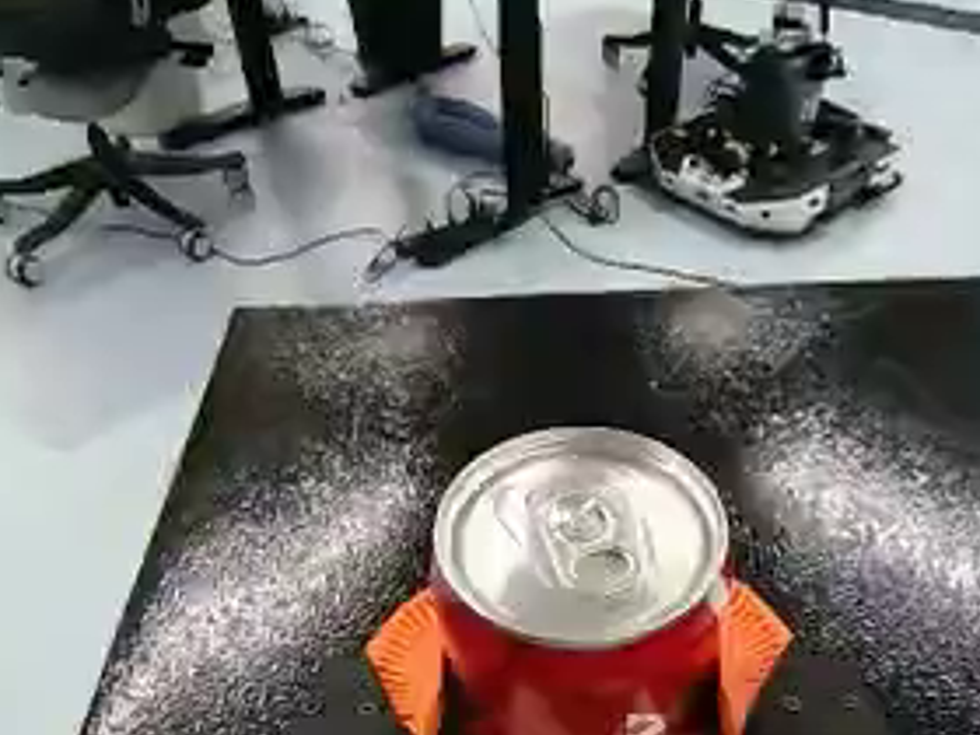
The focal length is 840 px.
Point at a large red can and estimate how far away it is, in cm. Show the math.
Pixel: (575, 537)
Edge pixels: (453, 661), (715, 661)
Span in the image = 715 - 453 = 262 px
Physical span ≈ 4.9 cm
Distance from the camera = focal length * physical span / span in the image = 840 * 4.9 / 262 = 15.7 cm
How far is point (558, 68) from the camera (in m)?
3.176
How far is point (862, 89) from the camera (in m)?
3.072
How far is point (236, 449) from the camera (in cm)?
36.3
